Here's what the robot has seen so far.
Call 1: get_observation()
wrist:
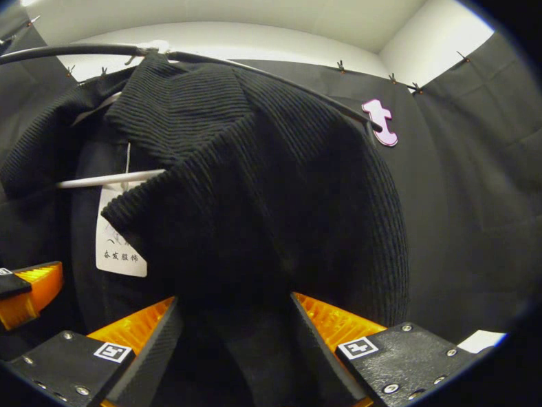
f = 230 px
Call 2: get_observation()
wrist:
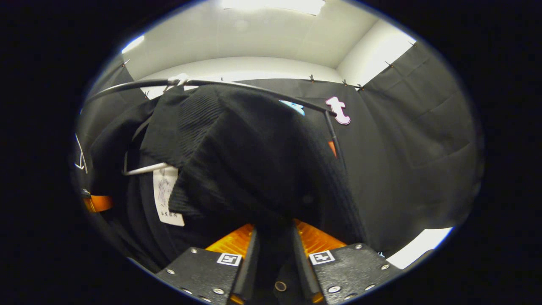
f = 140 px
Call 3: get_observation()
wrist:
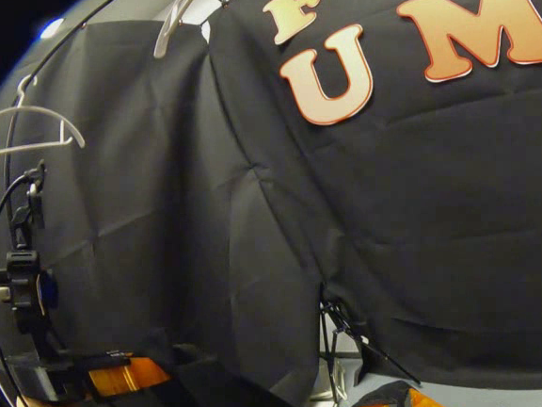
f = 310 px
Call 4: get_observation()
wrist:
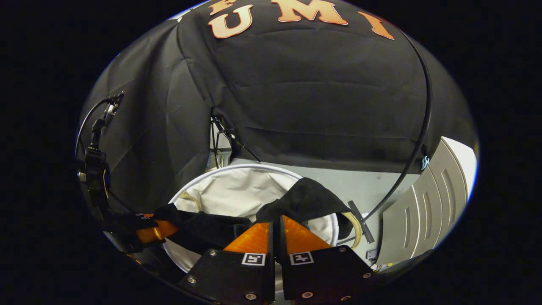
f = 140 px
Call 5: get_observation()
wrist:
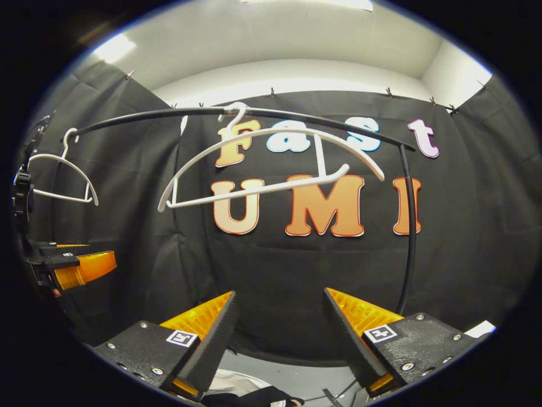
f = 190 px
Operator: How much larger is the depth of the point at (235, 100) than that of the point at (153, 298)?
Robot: ~338mm
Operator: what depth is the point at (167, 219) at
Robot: ~984mm
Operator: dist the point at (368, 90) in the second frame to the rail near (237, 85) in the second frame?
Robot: ~1414mm
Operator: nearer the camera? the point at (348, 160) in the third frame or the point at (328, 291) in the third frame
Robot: the point at (348, 160) in the third frame
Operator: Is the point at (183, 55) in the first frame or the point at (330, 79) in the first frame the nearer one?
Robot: the point at (183, 55) in the first frame
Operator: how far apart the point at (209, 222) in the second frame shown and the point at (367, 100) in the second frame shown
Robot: ~1491mm
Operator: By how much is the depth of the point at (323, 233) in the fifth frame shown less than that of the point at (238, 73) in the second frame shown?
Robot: 814mm
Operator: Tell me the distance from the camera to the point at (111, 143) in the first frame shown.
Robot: ~150mm
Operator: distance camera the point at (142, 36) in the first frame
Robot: ~1280mm
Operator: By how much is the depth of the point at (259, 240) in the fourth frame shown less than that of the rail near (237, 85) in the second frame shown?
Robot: 135mm
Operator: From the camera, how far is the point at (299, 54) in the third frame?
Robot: ~884mm
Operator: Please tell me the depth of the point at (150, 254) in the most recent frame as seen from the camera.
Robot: ~849mm
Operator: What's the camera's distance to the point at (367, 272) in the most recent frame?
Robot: ~711mm
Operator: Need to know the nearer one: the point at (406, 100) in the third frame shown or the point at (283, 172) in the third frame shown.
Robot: the point at (406, 100) in the third frame shown
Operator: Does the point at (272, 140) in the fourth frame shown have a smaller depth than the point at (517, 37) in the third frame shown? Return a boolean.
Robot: false
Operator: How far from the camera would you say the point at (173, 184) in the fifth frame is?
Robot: ~329mm
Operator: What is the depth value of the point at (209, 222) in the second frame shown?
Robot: ~113mm
